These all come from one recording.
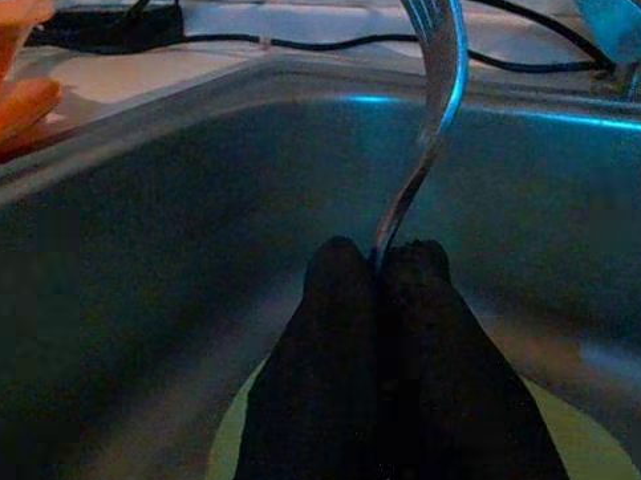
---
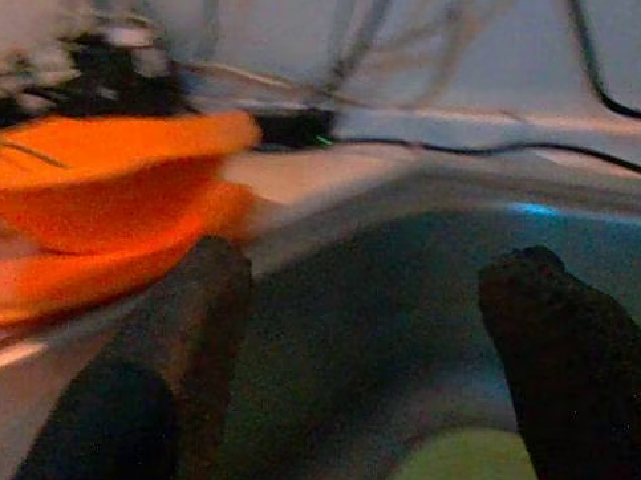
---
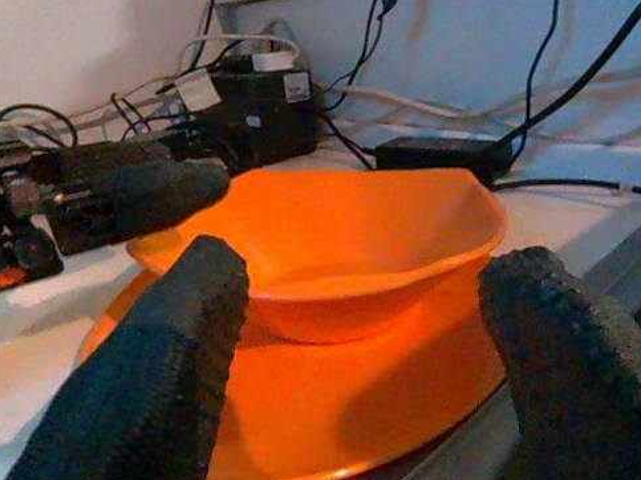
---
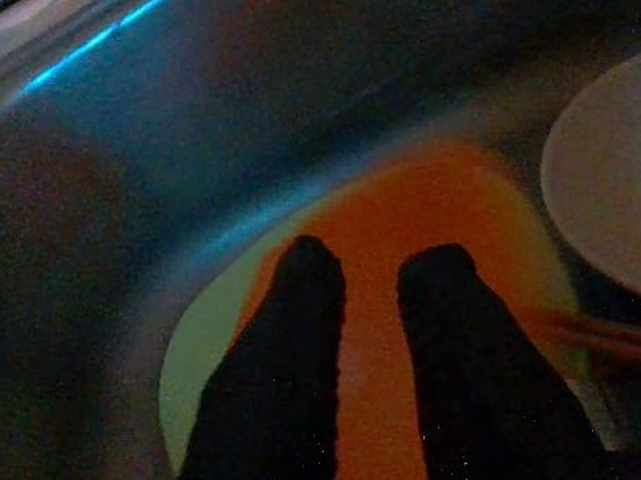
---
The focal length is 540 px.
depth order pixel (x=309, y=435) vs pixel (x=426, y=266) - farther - pixel (x=426, y=266)
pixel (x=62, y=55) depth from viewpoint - 28 cm
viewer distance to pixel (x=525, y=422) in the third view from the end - 9 cm
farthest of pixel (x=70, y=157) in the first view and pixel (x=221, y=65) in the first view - pixel (x=221, y=65) in the first view
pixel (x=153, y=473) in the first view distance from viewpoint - 30 cm
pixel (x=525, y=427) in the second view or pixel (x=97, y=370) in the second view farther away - pixel (x=525, y=427) in the second view
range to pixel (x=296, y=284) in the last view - 9 cm
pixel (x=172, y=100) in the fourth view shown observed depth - 30 cm
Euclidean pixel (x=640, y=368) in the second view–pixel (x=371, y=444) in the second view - 33 cm
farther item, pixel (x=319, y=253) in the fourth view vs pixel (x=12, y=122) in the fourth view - pixel (x=12, y=122) in the fourth view
